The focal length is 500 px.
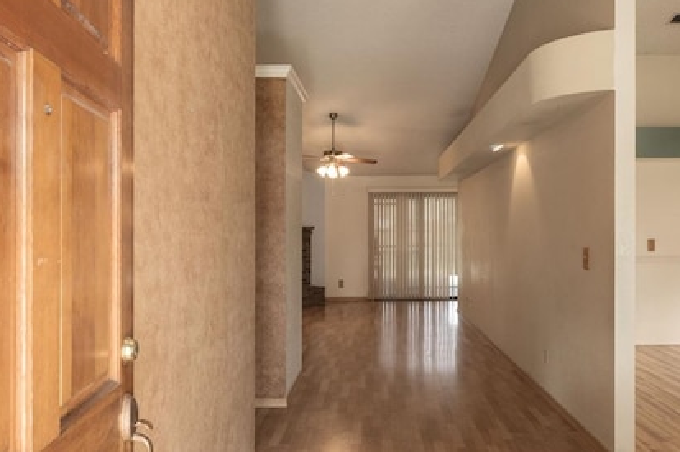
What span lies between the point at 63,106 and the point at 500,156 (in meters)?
5.21

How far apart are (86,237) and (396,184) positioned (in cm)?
932

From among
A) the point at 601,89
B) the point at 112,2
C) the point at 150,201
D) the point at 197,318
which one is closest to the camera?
the point at 112,2

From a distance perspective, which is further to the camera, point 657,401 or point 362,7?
point 362,7

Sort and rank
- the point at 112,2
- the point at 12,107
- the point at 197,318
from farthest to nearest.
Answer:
the point at 197,318 > the point at 112,2 > the point at 12,107

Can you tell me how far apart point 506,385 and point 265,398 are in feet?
7.03

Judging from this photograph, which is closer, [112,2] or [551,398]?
[112,2]

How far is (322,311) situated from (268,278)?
504cm

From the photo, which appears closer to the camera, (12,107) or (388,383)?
(12,107)

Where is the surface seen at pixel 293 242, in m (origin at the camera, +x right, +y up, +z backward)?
(-0.39, -0.15, -4.54)

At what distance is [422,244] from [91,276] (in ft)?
30.6

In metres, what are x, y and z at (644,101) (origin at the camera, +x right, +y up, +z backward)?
(3.76, 1.54, -5.64)

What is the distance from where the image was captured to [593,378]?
3.10m

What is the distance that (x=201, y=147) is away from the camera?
227 cm

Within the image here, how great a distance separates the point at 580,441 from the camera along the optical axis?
314 cm

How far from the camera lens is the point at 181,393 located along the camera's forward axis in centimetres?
203

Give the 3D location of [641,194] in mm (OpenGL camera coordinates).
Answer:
(3735, 387, -5676)

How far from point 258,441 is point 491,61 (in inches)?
186

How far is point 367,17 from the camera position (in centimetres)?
524

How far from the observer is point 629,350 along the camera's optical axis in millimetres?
2814

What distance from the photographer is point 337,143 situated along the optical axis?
28.0 feet

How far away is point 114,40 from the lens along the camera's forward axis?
48.4 inches

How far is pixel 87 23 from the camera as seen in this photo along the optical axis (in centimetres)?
111
